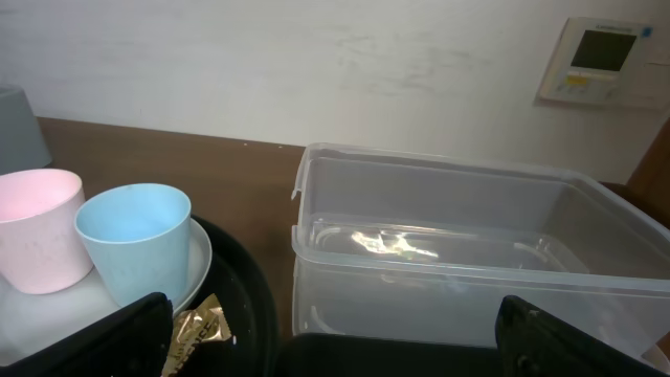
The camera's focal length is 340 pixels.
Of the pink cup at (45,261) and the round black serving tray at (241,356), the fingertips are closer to the round black serving tray.
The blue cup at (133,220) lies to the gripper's left.
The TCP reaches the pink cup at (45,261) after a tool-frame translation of 21.9 centimeters to the left, 8.6 centimeters down and 13.6 centimeters forward.
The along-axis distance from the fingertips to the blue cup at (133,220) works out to 17.5 centimeters.
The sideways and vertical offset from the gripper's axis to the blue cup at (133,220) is 16.9 centimeters to the left and 7.3 centimeters down.
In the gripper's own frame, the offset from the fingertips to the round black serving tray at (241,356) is 6.9 centimeters to the left, 15.1 centimeters down and 10.7 centimeters forward.
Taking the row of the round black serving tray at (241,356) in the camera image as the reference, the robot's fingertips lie above it.
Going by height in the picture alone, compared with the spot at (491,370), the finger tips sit higher.
